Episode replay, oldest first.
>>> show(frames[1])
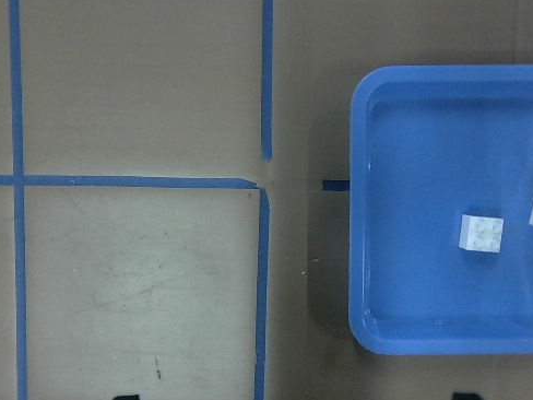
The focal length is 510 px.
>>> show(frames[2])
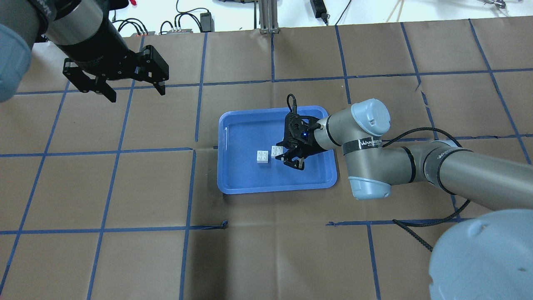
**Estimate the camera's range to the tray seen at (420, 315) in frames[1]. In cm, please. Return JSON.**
{"value_cm": 50.7}

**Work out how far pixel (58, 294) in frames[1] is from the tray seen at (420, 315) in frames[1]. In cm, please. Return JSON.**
{"value_cm": 36.3}

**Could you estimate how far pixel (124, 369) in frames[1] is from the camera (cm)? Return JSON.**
{"value_cm": 50.9}

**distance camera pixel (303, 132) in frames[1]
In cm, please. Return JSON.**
{"value_cm": 49.5}

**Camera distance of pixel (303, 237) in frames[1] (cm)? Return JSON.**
{"value_cm": 50.2}

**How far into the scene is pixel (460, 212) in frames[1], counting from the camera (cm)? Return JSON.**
{"value_cm": 50.1}

